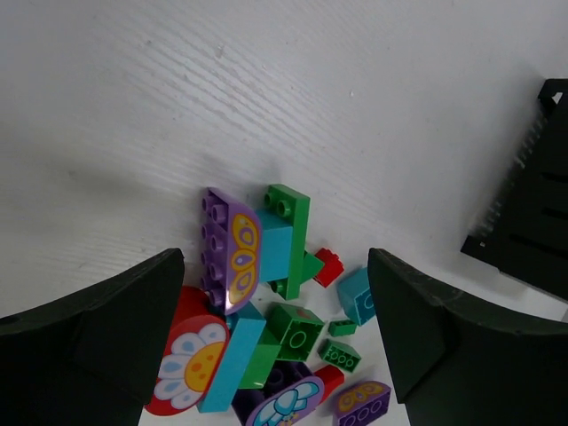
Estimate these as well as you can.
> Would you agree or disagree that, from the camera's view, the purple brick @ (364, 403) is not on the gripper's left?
agree
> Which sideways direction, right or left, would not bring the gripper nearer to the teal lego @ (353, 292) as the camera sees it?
left
